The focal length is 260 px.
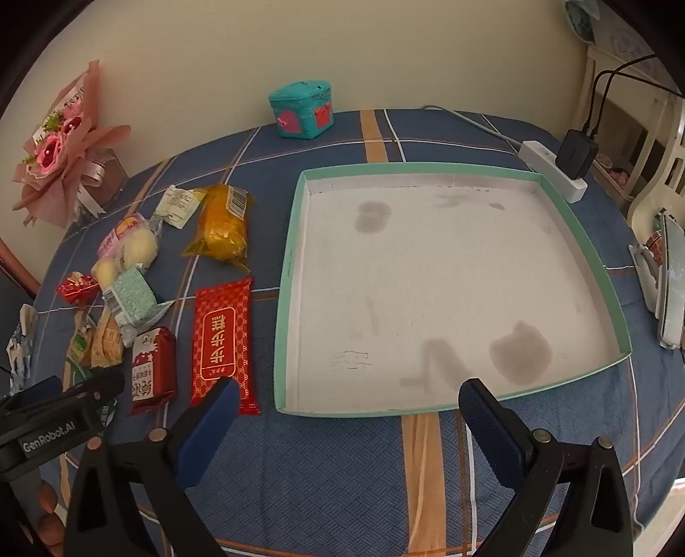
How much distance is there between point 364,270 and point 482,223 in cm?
13.4

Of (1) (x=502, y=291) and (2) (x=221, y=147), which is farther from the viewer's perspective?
(2) (x=221, y=147)

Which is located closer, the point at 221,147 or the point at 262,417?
the point at 262,417

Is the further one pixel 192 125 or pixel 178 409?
pixel 192 125

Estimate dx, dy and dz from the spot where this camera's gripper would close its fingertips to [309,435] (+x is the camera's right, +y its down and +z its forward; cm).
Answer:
(-2.7, 5.4, 3.2)

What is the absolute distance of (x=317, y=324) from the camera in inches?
7.83

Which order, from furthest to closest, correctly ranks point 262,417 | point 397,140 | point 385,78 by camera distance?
1. point 385,78
2. point 397,140
3. point 262,417

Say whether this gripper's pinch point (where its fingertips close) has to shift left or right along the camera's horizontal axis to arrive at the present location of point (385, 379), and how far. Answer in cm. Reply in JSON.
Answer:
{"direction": "right", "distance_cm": 2.5}

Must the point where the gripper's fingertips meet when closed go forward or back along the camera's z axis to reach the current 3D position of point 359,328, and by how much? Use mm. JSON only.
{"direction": "forward", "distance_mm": 65}

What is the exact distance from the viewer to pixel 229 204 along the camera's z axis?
0.22m

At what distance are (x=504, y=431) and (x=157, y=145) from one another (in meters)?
0.70

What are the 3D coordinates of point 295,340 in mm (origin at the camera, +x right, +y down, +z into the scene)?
(-39, 29, 192)

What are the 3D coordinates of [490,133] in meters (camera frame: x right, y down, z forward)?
(0.246, -0.289, 0.334)

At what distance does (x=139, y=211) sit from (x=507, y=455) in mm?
535

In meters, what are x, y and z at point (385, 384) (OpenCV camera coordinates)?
(0.026, 0.057, 0.172)

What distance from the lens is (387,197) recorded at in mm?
260

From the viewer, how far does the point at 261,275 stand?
22.9 centimetres

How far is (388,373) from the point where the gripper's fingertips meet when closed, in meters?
0.06

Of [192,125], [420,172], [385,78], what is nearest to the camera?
[420,172]

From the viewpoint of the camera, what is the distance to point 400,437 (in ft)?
0.51

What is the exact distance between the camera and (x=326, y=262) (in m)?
0.23

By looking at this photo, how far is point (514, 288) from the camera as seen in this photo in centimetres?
19.5

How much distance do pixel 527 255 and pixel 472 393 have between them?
19.3cm

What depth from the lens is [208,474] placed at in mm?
146

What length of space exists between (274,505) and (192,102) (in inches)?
24.45

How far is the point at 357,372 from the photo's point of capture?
17.9 centimetres

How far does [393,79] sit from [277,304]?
17.66 inches
